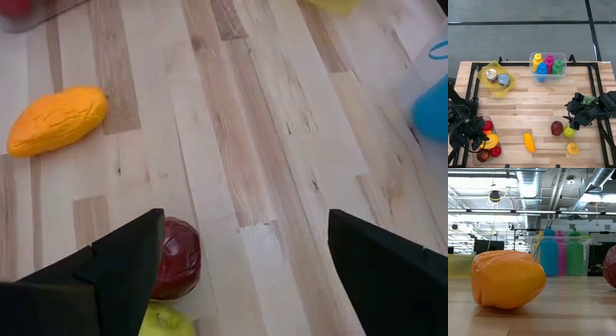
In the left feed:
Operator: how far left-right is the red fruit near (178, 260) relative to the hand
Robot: Left by 0.045 metres
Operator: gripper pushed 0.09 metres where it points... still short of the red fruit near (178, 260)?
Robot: Yes
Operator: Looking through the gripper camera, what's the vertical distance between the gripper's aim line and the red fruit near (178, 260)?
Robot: Down by 0.109 metres
